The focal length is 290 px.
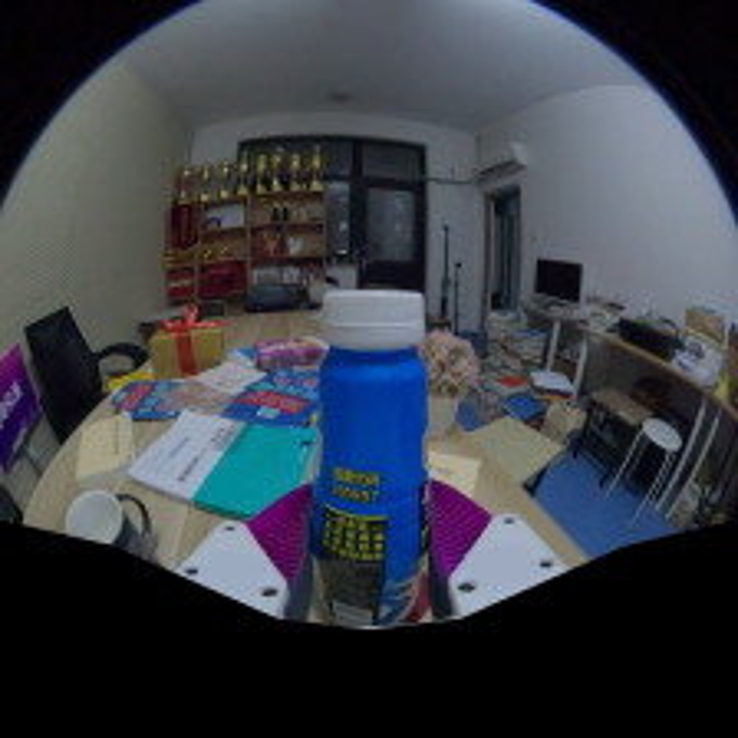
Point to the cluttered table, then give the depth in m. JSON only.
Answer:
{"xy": [199, 446], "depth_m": 0.368}

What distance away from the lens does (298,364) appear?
74.0 centimetres

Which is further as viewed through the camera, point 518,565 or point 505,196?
point 505,196

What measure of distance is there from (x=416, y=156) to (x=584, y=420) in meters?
3.524

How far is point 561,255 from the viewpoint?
82.53 inches

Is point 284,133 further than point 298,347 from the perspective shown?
Yes

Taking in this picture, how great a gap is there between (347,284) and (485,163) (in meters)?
2.423

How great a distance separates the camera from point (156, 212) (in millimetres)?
1934

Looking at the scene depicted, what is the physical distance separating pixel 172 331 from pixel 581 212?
2.883m

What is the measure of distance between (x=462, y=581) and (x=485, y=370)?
2.239m

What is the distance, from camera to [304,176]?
2.590 metres

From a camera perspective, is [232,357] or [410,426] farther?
[232,357]

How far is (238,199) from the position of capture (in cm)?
244.3

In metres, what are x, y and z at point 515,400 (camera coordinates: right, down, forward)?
(0.908, 0.206, 1.639)

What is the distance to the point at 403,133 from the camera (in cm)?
275.0

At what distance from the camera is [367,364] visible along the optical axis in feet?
0.299

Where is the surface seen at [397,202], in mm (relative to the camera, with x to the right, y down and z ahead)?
(323, -2034, 3133)

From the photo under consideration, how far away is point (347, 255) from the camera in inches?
125.52
